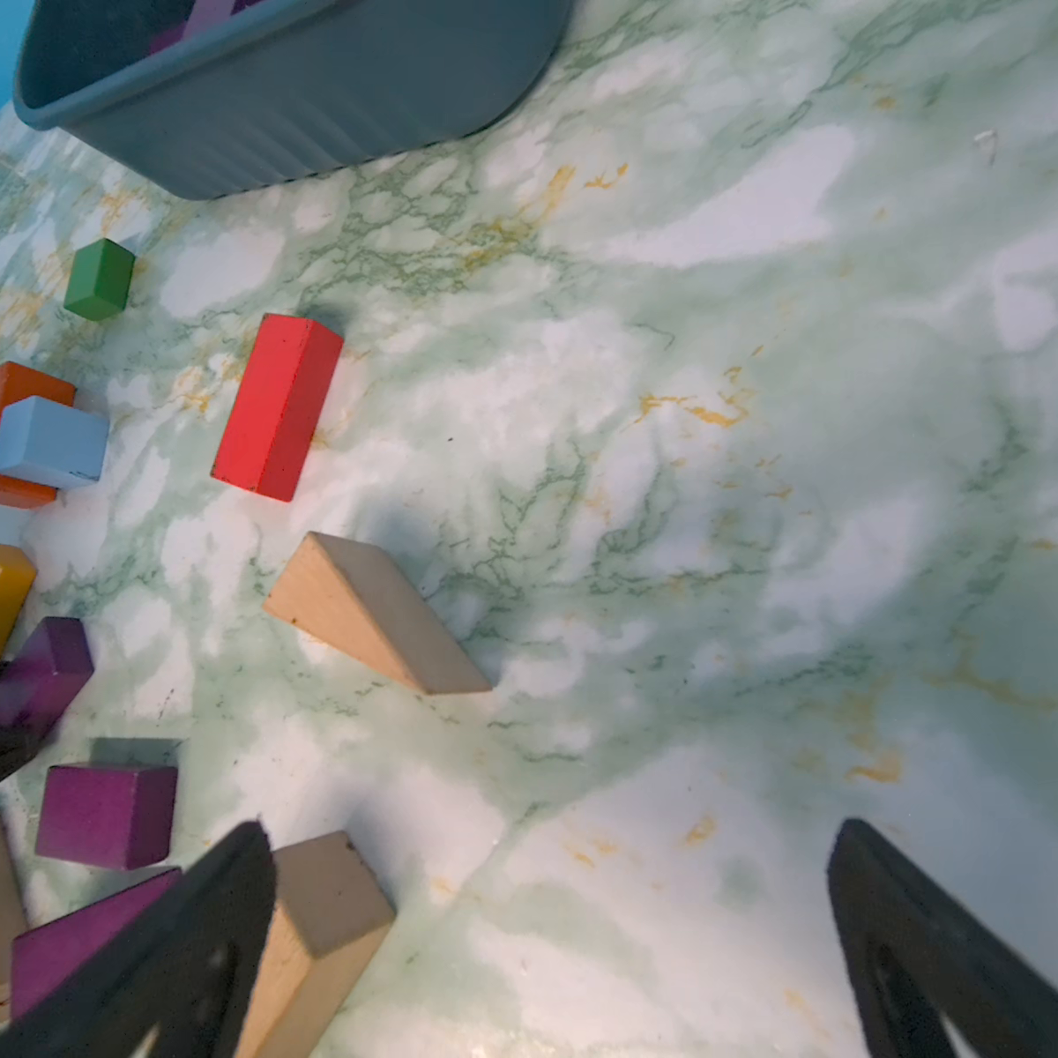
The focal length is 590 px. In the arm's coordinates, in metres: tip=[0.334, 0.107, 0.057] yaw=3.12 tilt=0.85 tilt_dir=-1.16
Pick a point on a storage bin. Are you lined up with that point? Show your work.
Storage bin: pixel (310, 85)
Where the gripper would land, going straight down: (629, 809)
Offset right in the picture ≈ -0.081 m
Offset up in the picture ≈ 0.196 m
Picture right, in the arm's axes = (cos(yaw), sin(yaw)) = (cos(3.12), sin(3.12)) = (-1.000, 0.022)
Picture up, in the arm's axes = (-sin(yaw), cos(yaw)) = (-0.022, -1.000)
Move = offset right · picture right + offset up · picture up = -0.081 · (-1.000, 0.022) + 0.196 · (-0.022, -1.000) = (0.077, -0.198) m
Goal = tip + move = (0.334, 0.107) + (0.077, -0.198) = (0.411, -0.091) m
Length of the move = √(0.077² + (-0.198)²) = 0.212 m
Lined up (within 0.02 m)? 0.212 ≥ 0.02, so no
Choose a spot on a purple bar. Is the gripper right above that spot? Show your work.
Purple bar: pixel (46, 677)
Where the gripper would land, going straight down: (629, 809)
Offset right in the picture ≈ -0.237 m
Offset up in the picture ≈ 0.030 m
Picture right, in the arm's axes = (cos(yaw), sin(yaw)) = (cos(3.12), sin(3.12)) = (-1.000, 0.022)
Picture up, in the arm's axes = (-sin(yaw), cos(yaw)) = (-0.022, -1.000)
Move = offset right · picture right + offset up · picture up = -0.237 · (-1.000, 0.022) + 0.030 · (-0.022, -1.000) = (0.236, -0.035) m
Goal = tip + move = (0.334, 0.107) + (0.236, -0.035) = (0.570, 0.072) m
Length of the move = √(0.236² + (-0.035)²) = 0.239 m
Lined up (within 0.02 m)? 0.239 ≥ 0.02, so no
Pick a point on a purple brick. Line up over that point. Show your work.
Purple brick: pixel (105, 824)
Where the gripper would land, going straight down: (629, 809)
Offset right in the picture ≈ -0.179 m
Offset up in the picture ≈ -0.015 m
Picture right, in the arm's axes = (cos(yaw), sin(yaw)) = (cos(3.12), sin(3.12)) = (-1.000, 0.022)
Picture up, in the arm's axes = (-sin(yaw), cos(yaw)) = (-0.022, -1.000)
Move = offset right · picture right + offset up · picture up = -0.179 · (-1.000, 0.022) + (-0.015) · (-0.022, -1.000) = (0.179, 0.011) m
Goal = tip + move = (0.334, 0.107) + (0.179, 0.011) = (0.513, 0.118) m
Length of the move = √(0.179² + 0.011²) = 0.179 m
Already lined up (within 0.02 m)? 0.179 ≥ 0.02, so no
